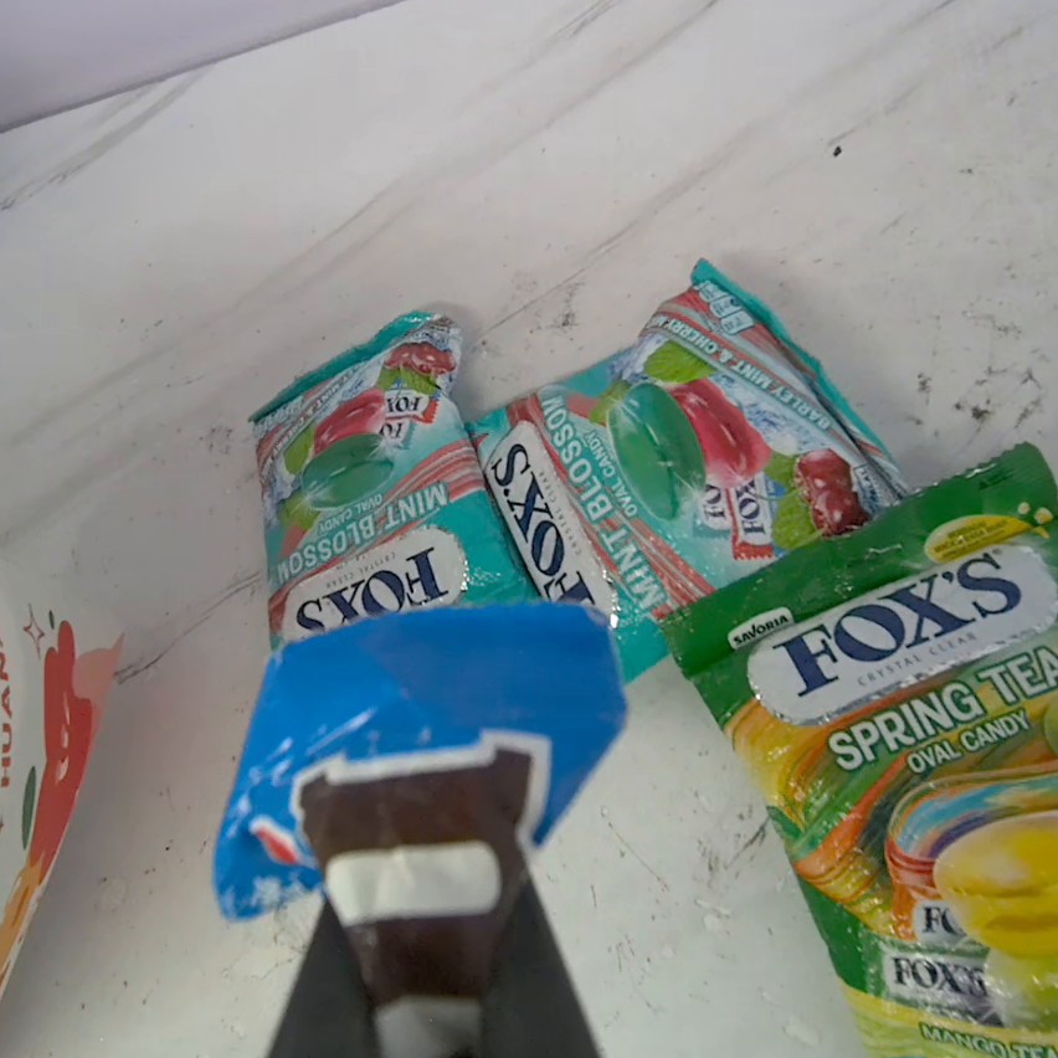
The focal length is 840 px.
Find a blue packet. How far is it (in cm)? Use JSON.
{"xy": [450, 688], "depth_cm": 8.6}
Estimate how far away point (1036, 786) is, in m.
0.240
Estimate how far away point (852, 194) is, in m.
0.378
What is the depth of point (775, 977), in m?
0.272
